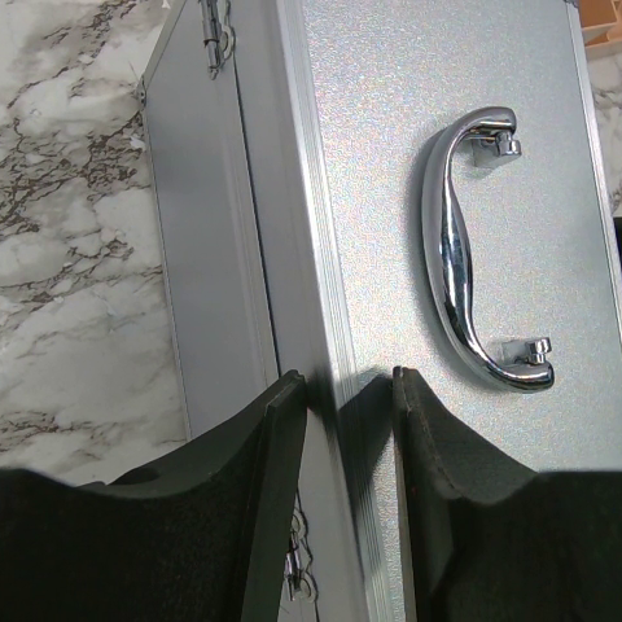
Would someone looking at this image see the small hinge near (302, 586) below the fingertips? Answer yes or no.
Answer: yes
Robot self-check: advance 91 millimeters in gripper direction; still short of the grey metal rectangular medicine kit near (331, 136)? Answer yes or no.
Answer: no
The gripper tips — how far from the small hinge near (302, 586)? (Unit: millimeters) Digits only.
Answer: 69
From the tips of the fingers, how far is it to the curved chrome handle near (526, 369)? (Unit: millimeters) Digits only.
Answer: 64
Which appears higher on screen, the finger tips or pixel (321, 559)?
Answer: the finger tips
